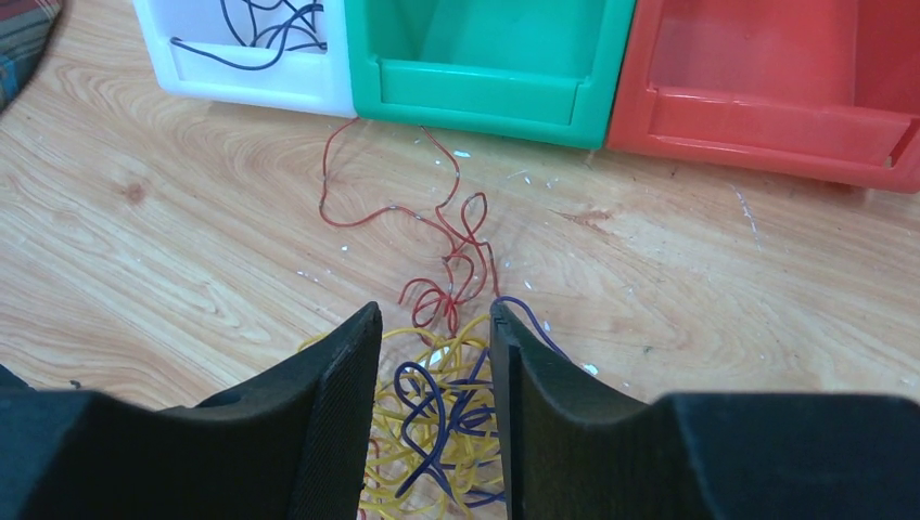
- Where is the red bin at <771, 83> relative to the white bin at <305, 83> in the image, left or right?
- Right.
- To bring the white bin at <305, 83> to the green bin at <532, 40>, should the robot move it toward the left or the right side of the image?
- Right.
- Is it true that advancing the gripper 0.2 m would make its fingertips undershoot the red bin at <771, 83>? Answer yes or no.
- No.
